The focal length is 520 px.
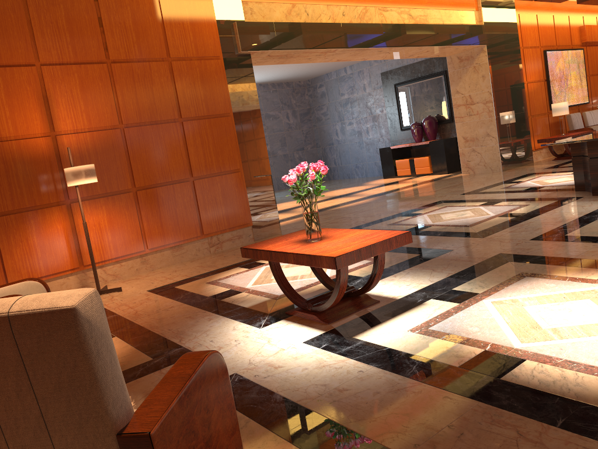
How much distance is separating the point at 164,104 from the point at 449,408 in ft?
18.3

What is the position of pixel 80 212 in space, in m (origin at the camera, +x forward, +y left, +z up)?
(5.65, 2.38, -0.10)

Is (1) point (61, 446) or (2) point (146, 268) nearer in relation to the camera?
(1) point (61, 446)

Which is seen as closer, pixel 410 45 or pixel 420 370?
pixel 420 370

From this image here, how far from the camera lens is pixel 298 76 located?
1632 cm

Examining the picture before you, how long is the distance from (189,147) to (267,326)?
3.82 m

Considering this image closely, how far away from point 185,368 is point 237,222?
18.9 feet

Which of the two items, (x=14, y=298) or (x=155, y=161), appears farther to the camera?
(x=155, y=161)

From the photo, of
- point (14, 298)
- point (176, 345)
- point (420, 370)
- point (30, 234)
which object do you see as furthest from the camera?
point (30, 234)

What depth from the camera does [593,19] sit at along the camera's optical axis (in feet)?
46.4

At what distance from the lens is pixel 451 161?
12.9m

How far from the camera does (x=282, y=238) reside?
422 centimetres

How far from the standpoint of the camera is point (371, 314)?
365 centimetres

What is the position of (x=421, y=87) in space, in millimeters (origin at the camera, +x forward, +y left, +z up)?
(13834, -3286, 3108)

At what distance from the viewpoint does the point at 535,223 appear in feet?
18.7

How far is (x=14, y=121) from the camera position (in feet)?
18.8

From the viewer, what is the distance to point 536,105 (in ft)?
40.5

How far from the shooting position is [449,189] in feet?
32.1

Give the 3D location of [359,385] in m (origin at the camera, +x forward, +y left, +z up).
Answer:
(2.63, -0.31, -0.92)

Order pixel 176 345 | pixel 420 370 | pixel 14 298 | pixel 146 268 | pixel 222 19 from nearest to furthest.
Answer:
pixel 14 298 < pixel 420 370 < pixel 176 345 < pixel 146 268 < pixel 222 19

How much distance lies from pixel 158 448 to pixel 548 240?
4421 mm

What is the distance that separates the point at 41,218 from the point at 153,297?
178cm

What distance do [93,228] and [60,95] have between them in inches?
62.8
